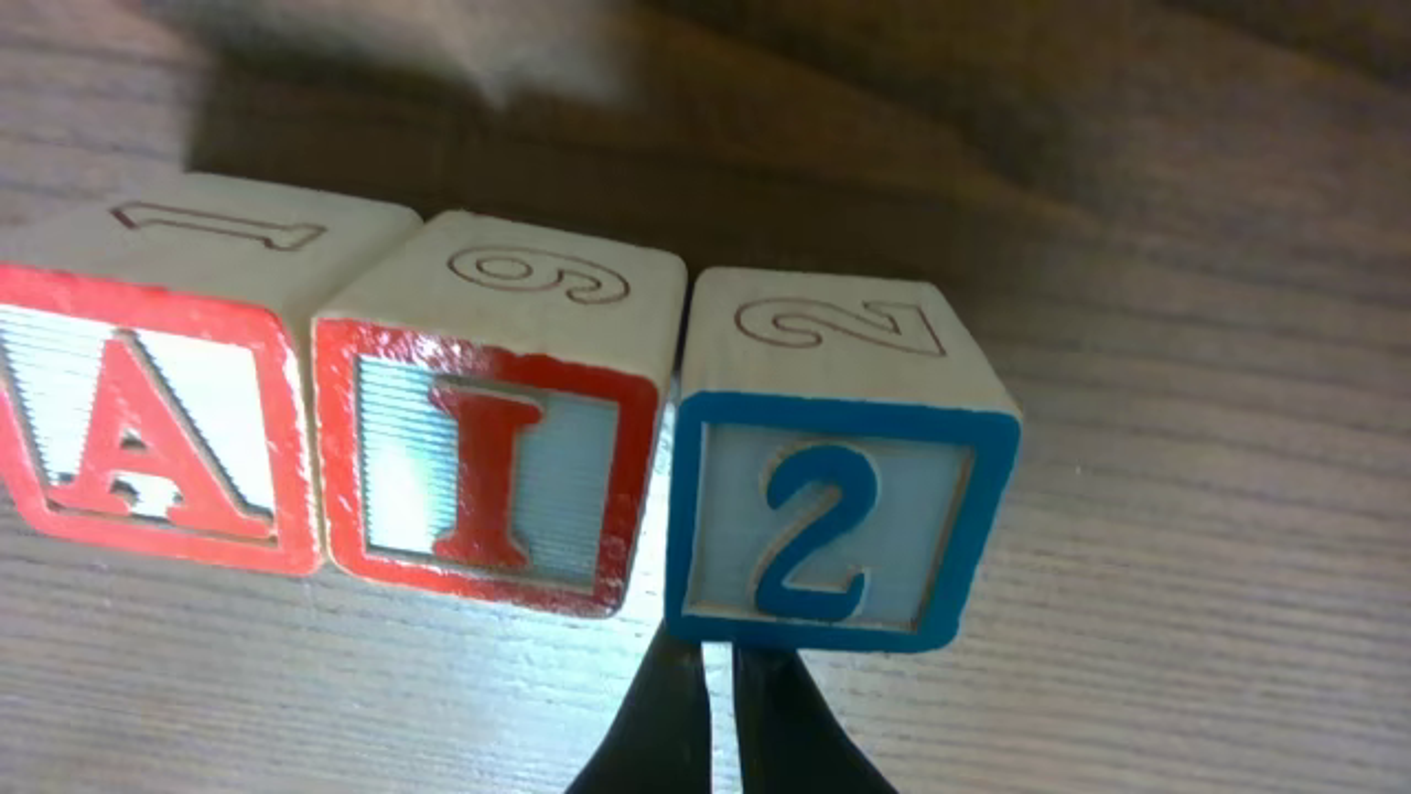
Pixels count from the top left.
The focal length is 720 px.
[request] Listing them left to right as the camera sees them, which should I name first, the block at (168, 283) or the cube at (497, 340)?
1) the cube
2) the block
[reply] 2
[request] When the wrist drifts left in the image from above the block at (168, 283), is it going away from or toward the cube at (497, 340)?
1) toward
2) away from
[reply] 2
